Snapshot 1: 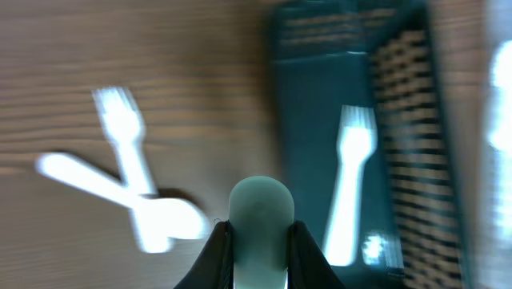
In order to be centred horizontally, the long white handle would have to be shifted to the left.
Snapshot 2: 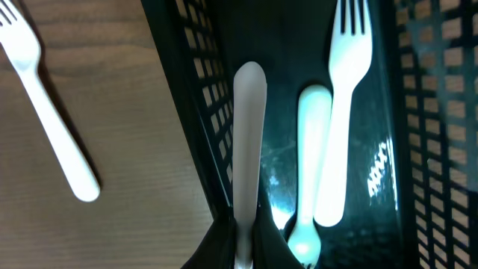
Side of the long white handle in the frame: left.
